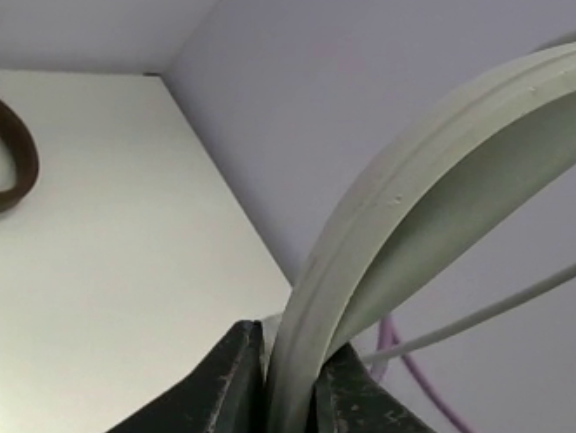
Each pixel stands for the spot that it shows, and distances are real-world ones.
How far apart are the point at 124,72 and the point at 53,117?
0.174 m

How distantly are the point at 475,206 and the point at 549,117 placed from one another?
21mm

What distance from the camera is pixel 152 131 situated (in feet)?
2.989

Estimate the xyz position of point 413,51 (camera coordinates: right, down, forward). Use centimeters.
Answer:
(14.5, -19.0, 79.5)

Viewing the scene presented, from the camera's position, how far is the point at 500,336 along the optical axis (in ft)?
2.560

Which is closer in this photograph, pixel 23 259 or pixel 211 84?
pixel 23 259

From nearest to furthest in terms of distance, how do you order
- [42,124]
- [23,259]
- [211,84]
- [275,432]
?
[275,432]
[23,259]
[42,124]
[211,84]

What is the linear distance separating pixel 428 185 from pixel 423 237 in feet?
0.038

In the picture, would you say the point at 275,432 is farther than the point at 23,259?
No

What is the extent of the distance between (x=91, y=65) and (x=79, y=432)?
1.638 ft

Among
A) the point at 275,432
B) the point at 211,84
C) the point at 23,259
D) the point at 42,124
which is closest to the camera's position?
the point at 275,432

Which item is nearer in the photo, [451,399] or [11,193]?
[11,193]

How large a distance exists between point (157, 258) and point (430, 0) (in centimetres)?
42.4

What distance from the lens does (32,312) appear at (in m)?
0.632

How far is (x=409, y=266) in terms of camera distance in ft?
0.397

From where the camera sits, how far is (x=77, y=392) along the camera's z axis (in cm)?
61.3

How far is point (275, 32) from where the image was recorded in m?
0.897

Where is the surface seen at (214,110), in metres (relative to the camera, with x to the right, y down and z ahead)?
(-0.101, -0.147, 0.971)

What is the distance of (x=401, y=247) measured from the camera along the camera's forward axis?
120mm

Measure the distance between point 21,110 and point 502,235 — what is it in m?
0.558

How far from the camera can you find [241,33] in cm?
92.7

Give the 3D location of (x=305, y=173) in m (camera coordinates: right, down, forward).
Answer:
(0.024, -0.056, 0.900)

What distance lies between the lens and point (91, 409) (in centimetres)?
61.1
